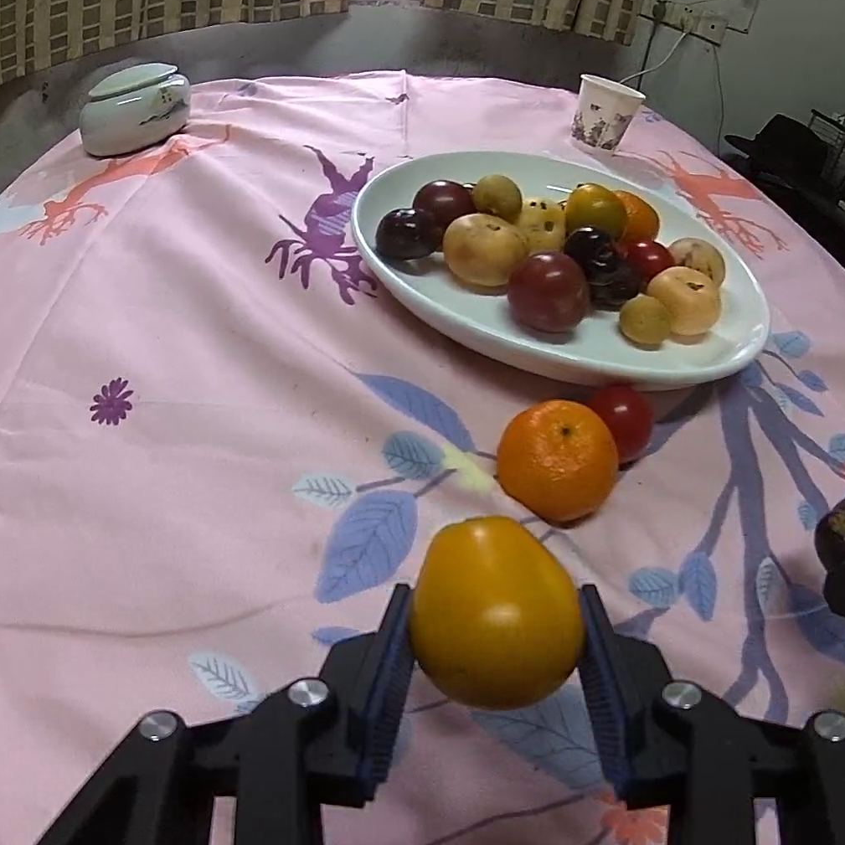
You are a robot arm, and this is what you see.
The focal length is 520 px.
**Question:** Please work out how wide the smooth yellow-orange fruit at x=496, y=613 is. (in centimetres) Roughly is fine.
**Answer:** 4 centimetres

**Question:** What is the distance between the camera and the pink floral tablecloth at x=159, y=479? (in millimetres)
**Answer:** 173 millimetres

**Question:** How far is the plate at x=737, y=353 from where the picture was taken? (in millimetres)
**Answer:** 242 millimetres

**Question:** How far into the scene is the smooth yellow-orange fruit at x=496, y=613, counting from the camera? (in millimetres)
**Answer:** 95 millimetres

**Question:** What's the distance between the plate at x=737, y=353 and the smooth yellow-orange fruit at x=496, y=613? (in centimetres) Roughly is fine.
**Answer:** 21 centimetres

